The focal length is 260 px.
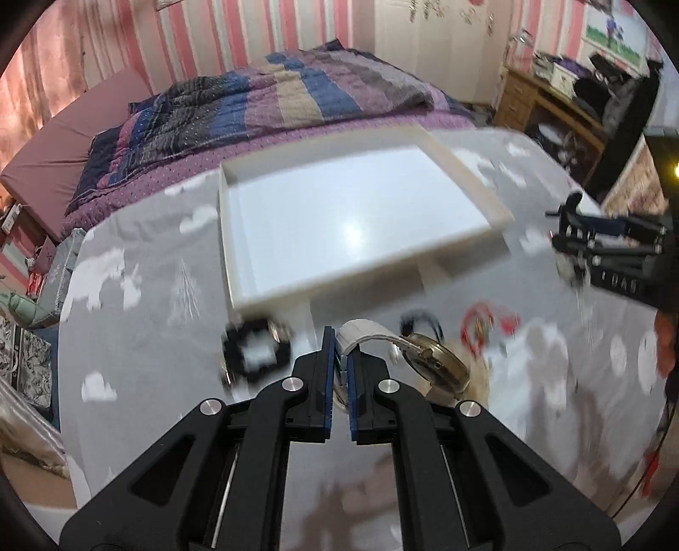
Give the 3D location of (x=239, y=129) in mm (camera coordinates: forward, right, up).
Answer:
(921, -415, 585)

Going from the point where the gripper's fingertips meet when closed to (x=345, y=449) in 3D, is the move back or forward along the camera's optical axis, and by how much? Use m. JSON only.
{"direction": "forward", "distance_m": 0.046}

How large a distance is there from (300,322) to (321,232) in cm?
11.0

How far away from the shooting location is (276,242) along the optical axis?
0.951 feet

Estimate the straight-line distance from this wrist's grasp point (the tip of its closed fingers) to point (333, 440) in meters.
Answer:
0.12

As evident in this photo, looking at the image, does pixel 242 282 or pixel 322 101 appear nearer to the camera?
pixel 242 282

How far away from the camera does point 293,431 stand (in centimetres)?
6.0

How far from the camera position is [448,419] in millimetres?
61

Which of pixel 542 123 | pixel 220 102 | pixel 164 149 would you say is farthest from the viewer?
pixel 542 123

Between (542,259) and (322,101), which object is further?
(322,101)

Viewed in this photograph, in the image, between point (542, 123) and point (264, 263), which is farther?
point (542, 123)

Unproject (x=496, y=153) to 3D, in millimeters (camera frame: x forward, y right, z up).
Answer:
(405, 304, 227)

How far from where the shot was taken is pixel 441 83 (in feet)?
6.65

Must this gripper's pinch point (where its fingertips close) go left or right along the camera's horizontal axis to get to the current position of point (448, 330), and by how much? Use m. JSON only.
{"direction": "right", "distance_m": 0.104}

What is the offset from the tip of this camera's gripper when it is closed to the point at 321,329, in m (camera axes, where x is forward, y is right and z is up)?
(0.105, -0.016, -0.020)

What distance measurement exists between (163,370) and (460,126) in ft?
4.42

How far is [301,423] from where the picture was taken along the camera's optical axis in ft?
0.20

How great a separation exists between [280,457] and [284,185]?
34.3 cm

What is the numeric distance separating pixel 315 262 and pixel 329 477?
0.21 m

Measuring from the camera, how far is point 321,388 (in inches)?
2.94

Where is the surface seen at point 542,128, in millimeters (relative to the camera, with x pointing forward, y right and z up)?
(1496, 1754, 1227)

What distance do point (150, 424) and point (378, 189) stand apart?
1.275ft

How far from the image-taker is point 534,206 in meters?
0.33

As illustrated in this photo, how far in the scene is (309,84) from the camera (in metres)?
1.17

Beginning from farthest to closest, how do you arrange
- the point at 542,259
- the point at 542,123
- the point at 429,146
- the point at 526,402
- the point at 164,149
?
the point at 542,123 → the point at 164,149 → the point at 429,146 → the point at 542,259 → the point at 526,402

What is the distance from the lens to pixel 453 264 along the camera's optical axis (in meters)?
0.27

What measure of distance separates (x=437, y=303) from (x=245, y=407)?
22.0 centimetres
